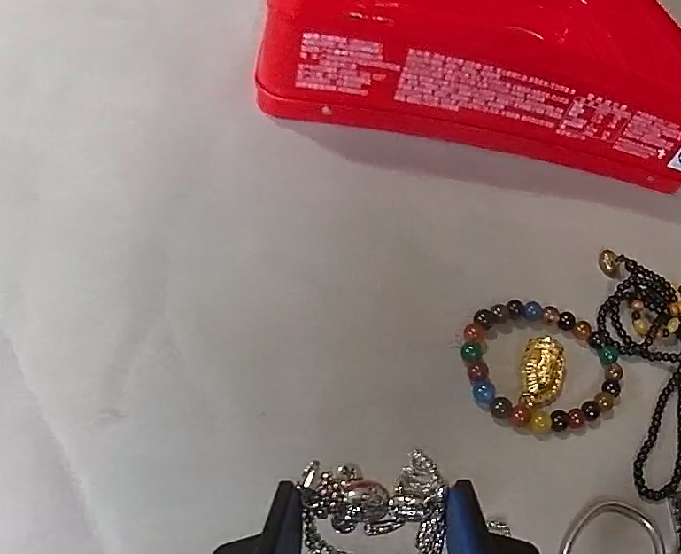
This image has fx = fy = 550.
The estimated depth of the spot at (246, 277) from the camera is 7.6 in.
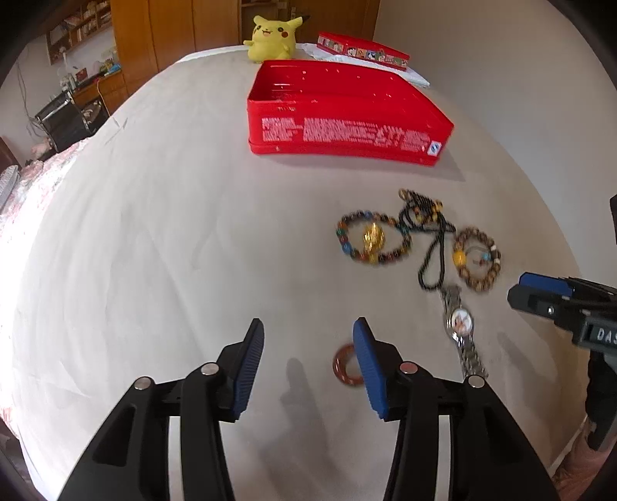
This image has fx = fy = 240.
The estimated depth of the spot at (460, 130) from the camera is 14.7 in.
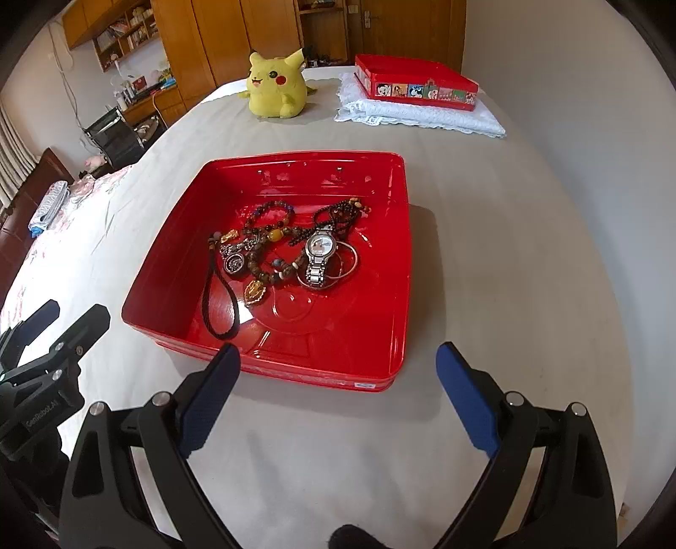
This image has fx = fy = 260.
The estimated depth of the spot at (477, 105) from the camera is 17.4 in.
